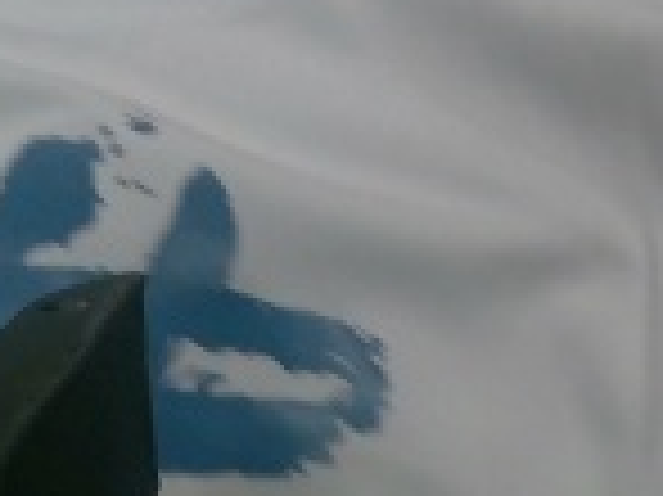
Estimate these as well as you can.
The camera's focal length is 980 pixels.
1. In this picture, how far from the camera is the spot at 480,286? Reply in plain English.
The z-distance from the camera to the spot at 480,286 is 10.5 cm.
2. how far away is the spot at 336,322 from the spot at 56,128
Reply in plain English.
The distance separating the spot at 56,128 and the spot at 336,322 is roughly 5.2 cm.
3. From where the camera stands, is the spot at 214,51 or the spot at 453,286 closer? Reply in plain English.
Comparing the spot at 214,51 and the spot at 453,286, the smaller distance from the camera belongs to the spot at 453,286.
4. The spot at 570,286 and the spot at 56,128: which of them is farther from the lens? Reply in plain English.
Between the spot at 570,286 and the spot at 56,128, the object deeper in the scene is the spot at 56,128.
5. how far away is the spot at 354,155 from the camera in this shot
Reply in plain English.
The distance from the camera to the spot at 354,155 is 12.2 cm.
